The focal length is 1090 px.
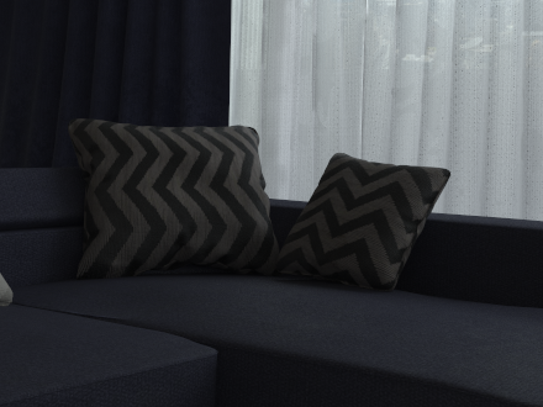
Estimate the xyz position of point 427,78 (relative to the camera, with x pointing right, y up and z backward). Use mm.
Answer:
(535, 424, -3713)

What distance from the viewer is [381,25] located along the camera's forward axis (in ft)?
12.6

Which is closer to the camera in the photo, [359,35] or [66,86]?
[359,35]

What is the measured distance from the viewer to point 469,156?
3650mm

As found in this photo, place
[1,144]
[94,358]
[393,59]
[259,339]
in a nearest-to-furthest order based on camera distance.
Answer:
[94,358] → [259,339] → [393,59] → [1,144]

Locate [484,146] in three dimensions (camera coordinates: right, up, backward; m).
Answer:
(0.70, 0.18, -3.59)

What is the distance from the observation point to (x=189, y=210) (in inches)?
123

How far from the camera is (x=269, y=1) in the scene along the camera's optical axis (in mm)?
4110

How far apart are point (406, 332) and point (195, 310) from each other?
1.66ft

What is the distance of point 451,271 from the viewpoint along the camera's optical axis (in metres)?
2.96

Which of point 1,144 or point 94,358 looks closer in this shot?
point 94,358

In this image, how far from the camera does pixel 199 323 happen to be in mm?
2462

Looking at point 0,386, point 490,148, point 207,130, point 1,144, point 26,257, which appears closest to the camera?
point 0,386

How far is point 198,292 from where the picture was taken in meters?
2.71

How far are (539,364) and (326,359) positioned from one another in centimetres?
41

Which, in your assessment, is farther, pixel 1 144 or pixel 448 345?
pixel 1 144

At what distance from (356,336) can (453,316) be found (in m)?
0.30

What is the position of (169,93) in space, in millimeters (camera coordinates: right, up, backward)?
(-410, 445, -4439)

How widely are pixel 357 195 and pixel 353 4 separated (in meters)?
1.14

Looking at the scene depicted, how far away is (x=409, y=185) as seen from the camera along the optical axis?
296 centimetres

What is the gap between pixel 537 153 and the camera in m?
3.46

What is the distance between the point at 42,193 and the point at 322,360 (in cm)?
123

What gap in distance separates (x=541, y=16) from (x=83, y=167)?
1.50 m
